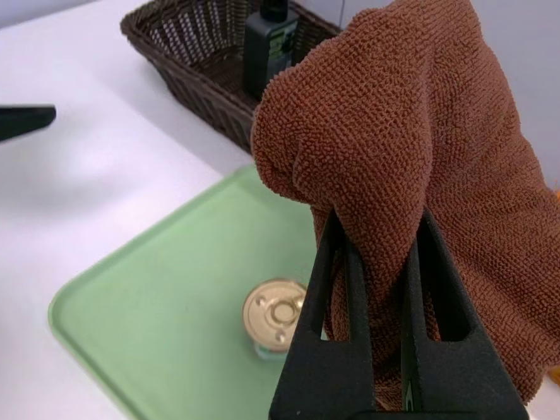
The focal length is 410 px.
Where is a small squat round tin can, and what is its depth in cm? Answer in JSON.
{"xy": [274, 300], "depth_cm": 35.7}
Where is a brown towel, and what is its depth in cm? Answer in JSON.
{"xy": [387, 139], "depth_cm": 9.4}
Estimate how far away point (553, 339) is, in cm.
11.8
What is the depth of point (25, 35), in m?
0.570
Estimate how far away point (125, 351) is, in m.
0.347
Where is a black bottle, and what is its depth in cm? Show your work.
Location: (272, 23)
Endpoints: (244, 46), (292, 51)
Apparent size = sqrt((292 - 244)^2 + (51 - 46)^2) = 48 px
Real size ≈ 5.9 cm
Depth = focal length * real size / apparent size = 410 * 5.9 / 48 = 50.4 cm
